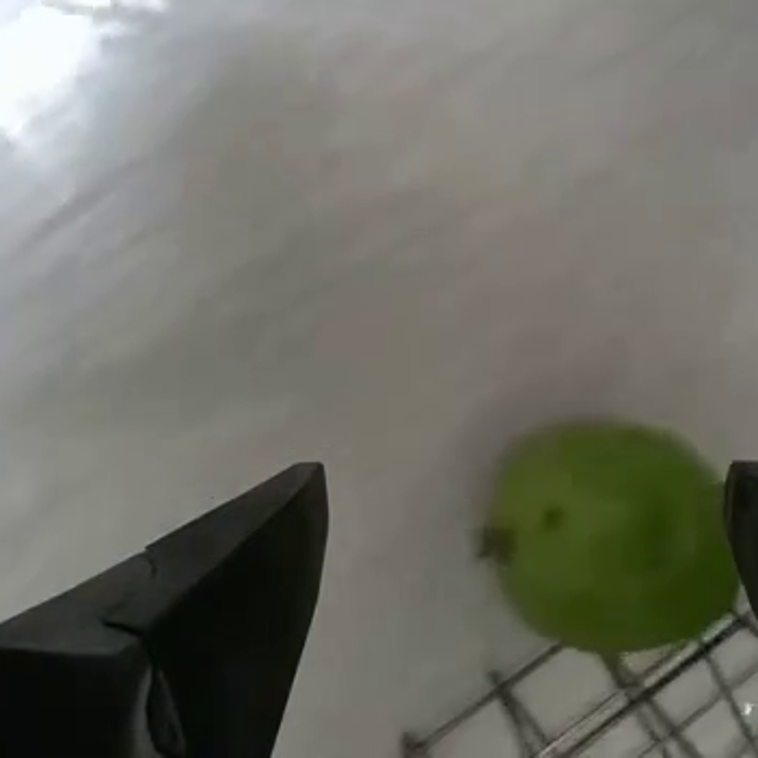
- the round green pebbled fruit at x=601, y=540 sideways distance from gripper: 1.2cm right
